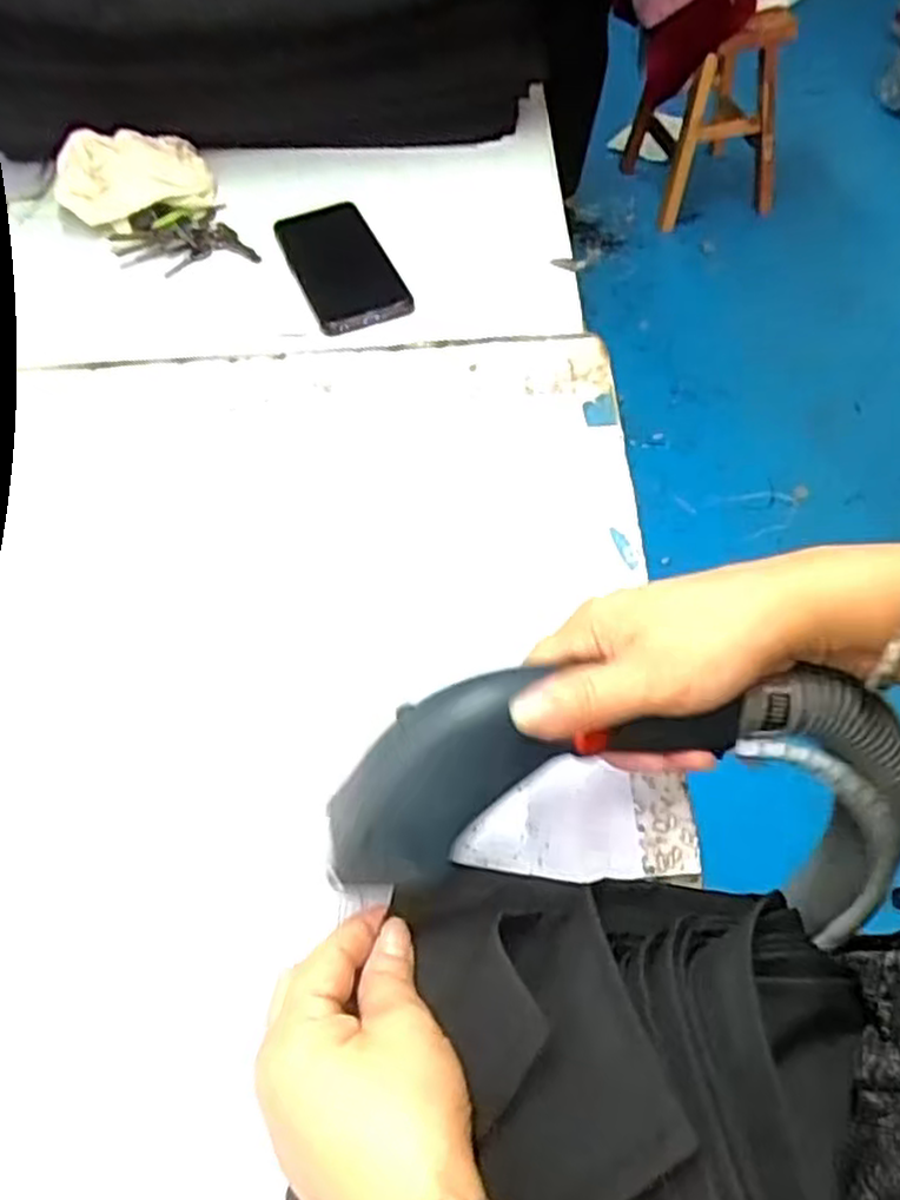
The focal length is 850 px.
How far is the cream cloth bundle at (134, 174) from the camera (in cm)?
76.5
